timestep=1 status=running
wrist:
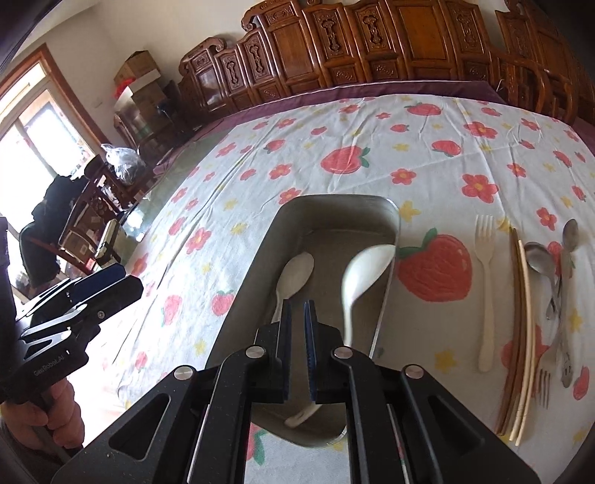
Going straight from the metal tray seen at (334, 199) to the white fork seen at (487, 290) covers 17.6 centimeters.
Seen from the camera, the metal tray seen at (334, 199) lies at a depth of 22.1 centimeters.
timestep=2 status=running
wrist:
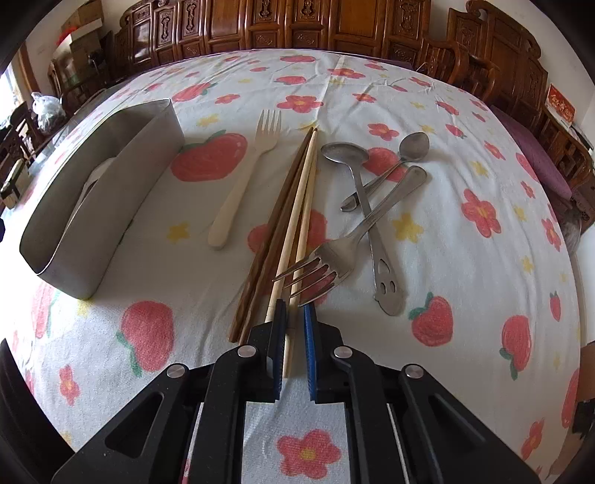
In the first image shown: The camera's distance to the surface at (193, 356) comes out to 23.3 centimeters.
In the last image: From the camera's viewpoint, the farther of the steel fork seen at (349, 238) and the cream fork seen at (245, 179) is the cream fork.
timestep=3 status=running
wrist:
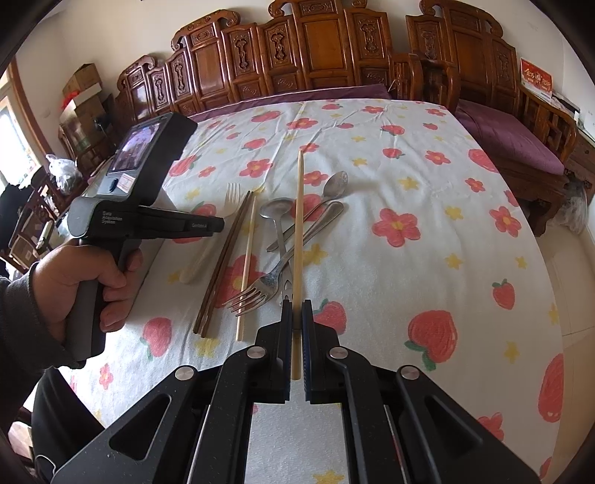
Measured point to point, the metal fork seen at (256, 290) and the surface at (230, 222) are 11.4 centimeters apart.
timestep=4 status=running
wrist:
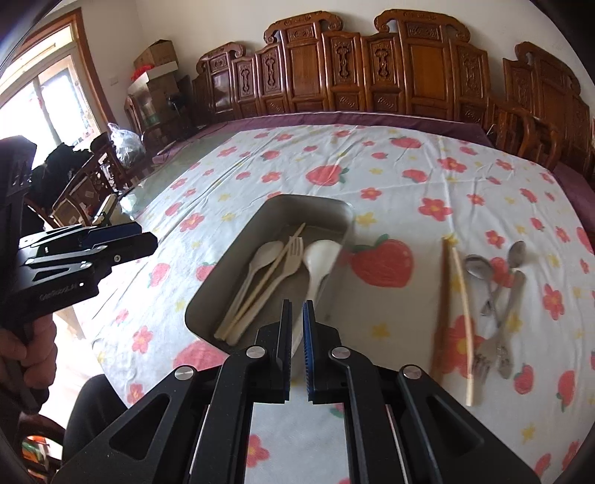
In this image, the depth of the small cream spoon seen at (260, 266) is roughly 27.7 centimeters.
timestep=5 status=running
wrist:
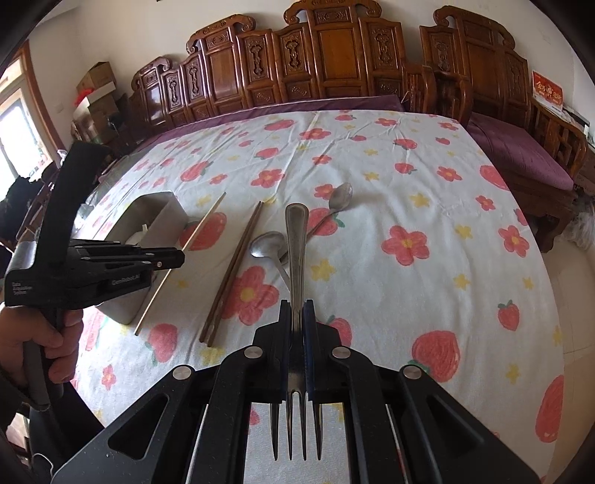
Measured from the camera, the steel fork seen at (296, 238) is 14.7 centimeters away.
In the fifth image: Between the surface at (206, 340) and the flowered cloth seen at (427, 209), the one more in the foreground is the surface at (206, 340).
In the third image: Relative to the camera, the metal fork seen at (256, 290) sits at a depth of 22.3 centimeters.
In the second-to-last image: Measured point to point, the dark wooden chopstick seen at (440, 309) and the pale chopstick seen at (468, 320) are 3.6 centimeters apart.
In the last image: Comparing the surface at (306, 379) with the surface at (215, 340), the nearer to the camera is the surface at (306, 379).
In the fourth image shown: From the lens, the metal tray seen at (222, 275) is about 25.0 centimeters away.
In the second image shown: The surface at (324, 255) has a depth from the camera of 14.4 centimeters.
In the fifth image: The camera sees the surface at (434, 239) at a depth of 23.0 centimeters.
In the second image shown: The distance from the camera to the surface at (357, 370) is 6.9 centimeters.
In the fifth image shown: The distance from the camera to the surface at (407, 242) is 23.6 centimeters.
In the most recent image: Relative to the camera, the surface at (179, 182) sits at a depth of 44.0 centimeters.
